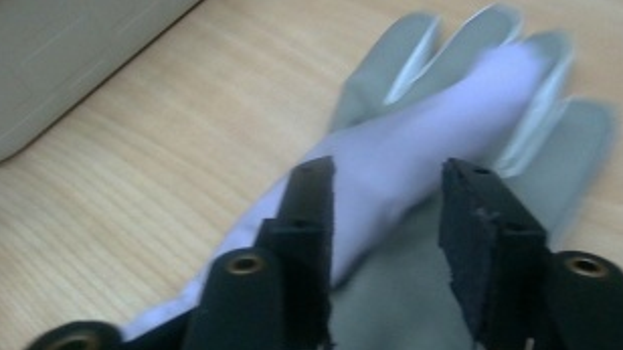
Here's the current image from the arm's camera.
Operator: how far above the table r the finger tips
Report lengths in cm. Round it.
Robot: around 7 centimeters
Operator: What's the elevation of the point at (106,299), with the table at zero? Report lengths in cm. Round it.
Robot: around 0 centimeters
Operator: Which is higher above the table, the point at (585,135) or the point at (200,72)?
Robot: the point at (585,135)
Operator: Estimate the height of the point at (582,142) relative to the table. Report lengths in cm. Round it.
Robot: around 2 centimeters
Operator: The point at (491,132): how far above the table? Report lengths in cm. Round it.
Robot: around 3 centimeters
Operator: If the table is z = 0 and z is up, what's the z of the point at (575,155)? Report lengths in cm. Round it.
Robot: around 2 centimeters
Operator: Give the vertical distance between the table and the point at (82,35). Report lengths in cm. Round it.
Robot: around 3 centimeters
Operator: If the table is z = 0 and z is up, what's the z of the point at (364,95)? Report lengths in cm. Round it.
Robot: around 2 centimeters
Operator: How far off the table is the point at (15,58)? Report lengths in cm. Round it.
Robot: around 4 centimeters
